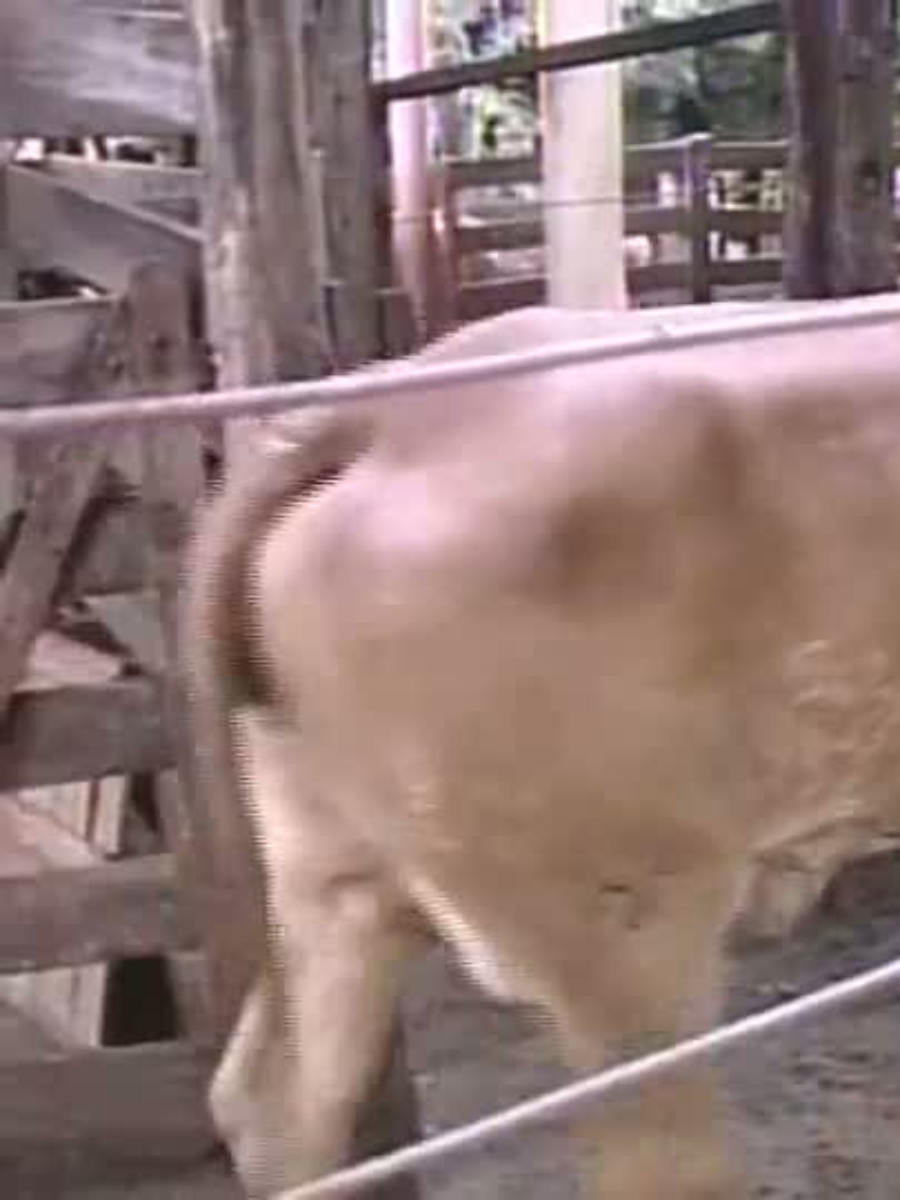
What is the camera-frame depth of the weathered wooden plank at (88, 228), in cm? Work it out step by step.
Opposite edges: (0, 230), (199, 233)
True span parallel to the image plane ≈ 25.7 cm
Span in pixels = √((199 − 0)² + (233 − 230)²) = 199 px
Focal length ≈ 2440 px
Distance = focal length × true span ÷ span in pixels = 2440 × 25.7 ÷ 199 = 315.1 cm
